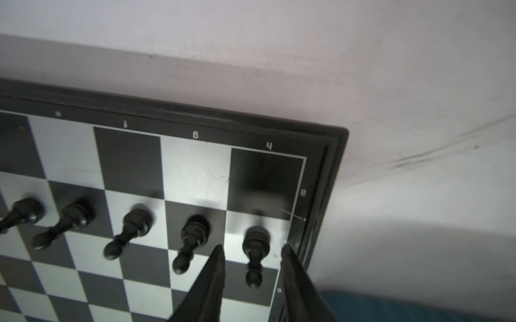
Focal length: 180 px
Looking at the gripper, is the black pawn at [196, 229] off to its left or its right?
left
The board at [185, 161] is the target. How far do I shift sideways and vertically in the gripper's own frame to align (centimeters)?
3.2 to the left, 4.2 up
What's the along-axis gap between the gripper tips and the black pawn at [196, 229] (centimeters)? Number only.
1.1
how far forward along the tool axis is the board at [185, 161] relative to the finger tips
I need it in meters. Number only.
0.020
